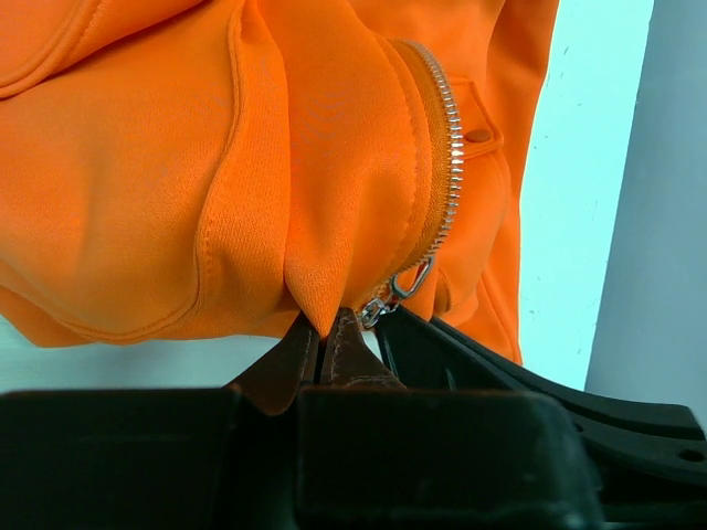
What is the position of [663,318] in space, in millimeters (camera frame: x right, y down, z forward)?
(405, 63, 546)

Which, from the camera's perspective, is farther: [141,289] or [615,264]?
[615,264]

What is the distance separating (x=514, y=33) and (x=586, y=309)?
0.35 metres

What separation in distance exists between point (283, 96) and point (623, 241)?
1.934 feet

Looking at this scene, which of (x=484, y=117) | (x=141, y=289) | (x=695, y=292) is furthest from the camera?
(x=695, y=292)

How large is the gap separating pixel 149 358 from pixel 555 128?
44.1cm

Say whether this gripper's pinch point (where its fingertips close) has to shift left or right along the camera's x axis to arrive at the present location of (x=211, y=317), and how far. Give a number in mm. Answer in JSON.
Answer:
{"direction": "left", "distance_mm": 36}

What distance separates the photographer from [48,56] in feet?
0.50

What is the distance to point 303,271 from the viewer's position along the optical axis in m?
0.12

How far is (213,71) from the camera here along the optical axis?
0.454 feet

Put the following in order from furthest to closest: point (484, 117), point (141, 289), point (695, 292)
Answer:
point (695, 292)
point (484, 117)
point (141, 289)

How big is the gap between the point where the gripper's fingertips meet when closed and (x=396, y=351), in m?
0.04

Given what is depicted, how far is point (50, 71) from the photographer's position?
153 millimetres

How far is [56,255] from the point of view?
130 mm

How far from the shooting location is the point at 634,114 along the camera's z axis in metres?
0.56

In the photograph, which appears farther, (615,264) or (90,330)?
(615,264)

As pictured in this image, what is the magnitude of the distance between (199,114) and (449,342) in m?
0.12

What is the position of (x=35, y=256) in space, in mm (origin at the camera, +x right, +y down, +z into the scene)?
(-94, -4, 130)

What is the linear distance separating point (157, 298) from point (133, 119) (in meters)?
0.06

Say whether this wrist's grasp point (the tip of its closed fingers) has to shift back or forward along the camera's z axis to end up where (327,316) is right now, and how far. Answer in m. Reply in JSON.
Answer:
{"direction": "back", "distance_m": 0.029}

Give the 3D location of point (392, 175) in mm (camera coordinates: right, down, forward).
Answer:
(14, -27, 126)

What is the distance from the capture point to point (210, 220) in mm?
116

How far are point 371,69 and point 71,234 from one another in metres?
0.10

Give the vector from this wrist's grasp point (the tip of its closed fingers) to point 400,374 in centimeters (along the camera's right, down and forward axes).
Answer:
(2.8, 2.7, 2.9)

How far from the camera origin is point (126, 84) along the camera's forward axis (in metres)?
0.14

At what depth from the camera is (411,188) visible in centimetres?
12.9

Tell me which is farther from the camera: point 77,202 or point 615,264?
point 615,264
